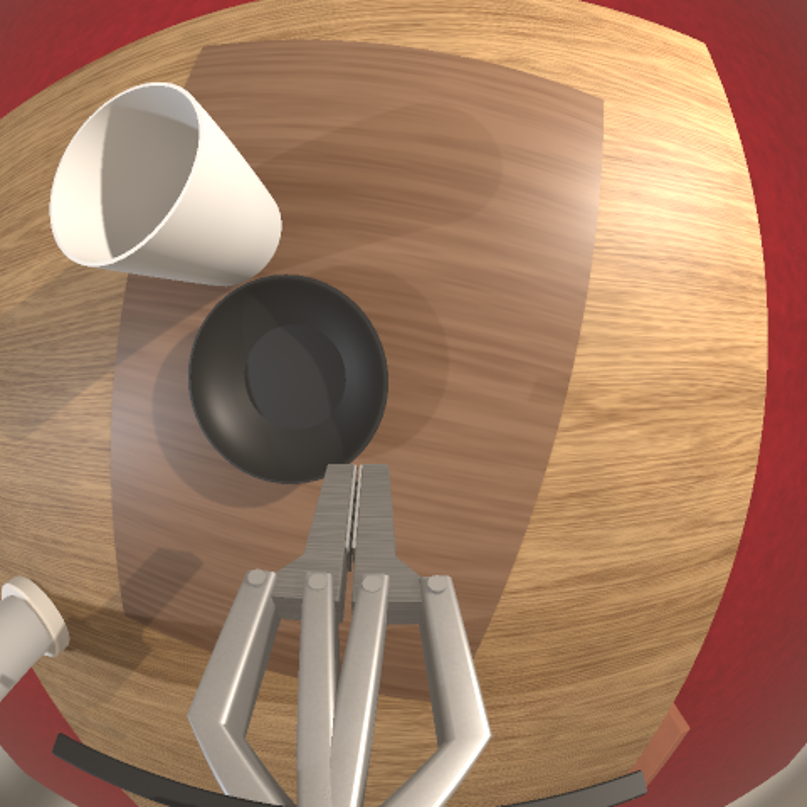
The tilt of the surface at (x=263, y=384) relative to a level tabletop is 0°.
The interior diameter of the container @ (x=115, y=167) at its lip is 2.7 in.
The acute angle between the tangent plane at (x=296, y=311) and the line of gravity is 59°.
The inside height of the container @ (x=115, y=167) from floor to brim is 4.0 in.
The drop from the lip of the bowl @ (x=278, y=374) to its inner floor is 0.9 in.
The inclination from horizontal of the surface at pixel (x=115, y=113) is 89°.
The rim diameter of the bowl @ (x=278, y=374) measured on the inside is 3.9 in.
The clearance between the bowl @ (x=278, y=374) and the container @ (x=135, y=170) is 0.3 in.
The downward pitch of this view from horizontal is 81°.
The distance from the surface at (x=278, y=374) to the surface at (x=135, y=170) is 5.1 in.
